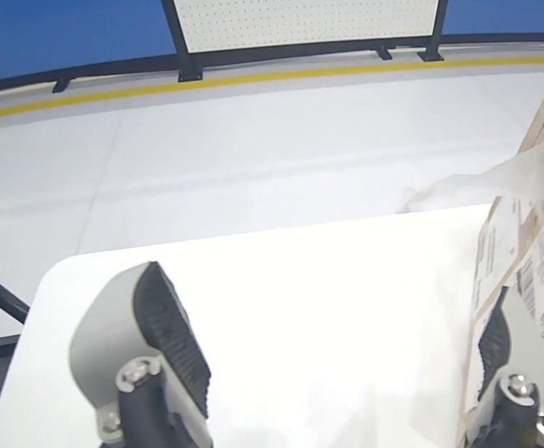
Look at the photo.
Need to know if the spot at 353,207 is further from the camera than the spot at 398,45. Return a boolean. false
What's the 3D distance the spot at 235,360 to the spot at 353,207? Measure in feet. 3.6 ft
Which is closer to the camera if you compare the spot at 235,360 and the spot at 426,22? the spot at 235,360
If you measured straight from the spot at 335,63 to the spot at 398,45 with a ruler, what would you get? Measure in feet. 1.3 ft
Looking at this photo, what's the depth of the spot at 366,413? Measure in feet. 0.8 ft
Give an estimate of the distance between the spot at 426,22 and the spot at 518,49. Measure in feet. 2.5 ft
